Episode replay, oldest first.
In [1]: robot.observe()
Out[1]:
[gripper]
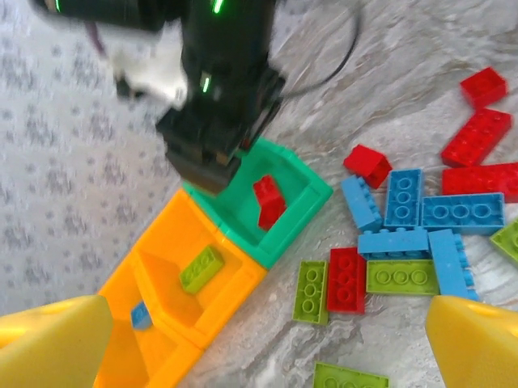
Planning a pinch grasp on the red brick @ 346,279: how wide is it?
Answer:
approximately 3.7 cm
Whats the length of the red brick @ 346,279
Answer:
approximately 6.5 cm
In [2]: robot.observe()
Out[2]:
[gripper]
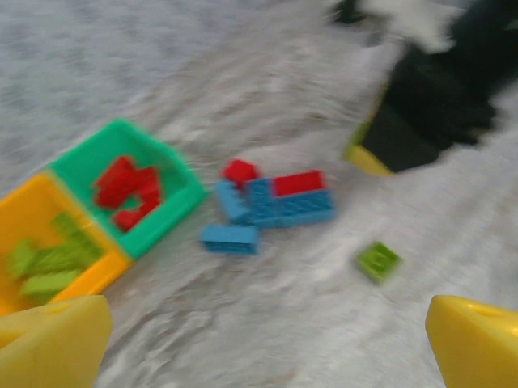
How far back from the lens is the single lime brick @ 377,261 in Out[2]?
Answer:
approximately 31.9 cm
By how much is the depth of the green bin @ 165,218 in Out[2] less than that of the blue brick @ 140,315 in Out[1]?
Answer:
8.9 cm
